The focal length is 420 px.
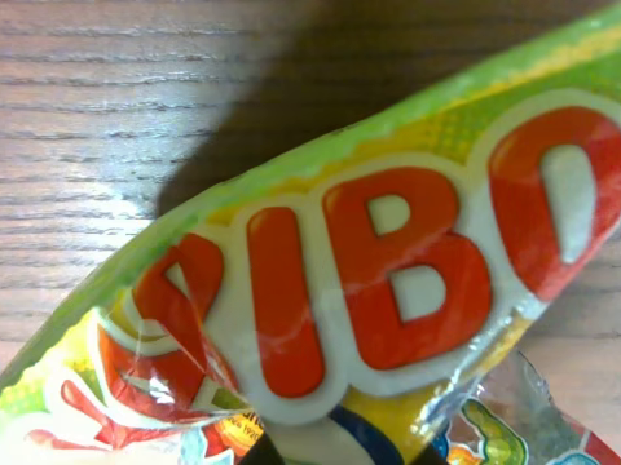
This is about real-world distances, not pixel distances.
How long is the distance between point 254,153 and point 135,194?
3.1 cm

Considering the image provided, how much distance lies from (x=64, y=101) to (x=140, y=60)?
0.066ft

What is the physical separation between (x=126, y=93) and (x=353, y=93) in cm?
4.9

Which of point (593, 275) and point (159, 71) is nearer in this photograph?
point (159, 71)

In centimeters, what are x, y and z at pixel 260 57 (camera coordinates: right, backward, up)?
(-1.0, -8.7, 3.6)

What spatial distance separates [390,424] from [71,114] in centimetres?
9.0

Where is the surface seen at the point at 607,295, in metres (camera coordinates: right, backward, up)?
(0.084, -0.112, -0.018)

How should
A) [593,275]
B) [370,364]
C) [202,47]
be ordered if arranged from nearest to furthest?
[370,364], [202,47], [593,275]

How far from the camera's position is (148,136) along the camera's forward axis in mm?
96

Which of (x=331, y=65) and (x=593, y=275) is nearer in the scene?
(x=331, y=65)

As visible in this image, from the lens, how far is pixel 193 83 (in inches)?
3.54

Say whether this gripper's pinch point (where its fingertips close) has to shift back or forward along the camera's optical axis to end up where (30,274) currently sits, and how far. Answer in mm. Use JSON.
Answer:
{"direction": "forward", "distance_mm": 23}

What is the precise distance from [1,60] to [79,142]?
0.067 feet

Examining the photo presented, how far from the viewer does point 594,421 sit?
5.51 inches

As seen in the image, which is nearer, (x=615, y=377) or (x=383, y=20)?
(x=383, y=20)

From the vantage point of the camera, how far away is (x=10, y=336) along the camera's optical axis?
0.130 m

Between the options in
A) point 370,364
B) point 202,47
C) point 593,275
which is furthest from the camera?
point 593,275

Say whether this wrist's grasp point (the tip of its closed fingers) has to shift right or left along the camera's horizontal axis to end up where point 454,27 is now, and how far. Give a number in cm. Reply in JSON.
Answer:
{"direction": "right", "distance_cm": 2.2}

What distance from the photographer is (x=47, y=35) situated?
87 millimetres

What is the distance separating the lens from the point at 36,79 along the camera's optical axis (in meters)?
0.092

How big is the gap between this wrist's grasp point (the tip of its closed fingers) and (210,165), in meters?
0.058

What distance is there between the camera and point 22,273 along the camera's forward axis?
11.8 cm

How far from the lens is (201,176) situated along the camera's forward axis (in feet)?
0.330

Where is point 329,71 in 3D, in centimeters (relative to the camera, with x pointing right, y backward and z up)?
(0.4, -8.7, 3.4)

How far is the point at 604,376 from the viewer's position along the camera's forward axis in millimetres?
129

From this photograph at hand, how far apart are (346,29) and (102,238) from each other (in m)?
0.079

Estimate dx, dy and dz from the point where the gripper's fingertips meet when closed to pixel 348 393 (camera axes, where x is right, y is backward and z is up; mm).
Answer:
(0, 29, 9)
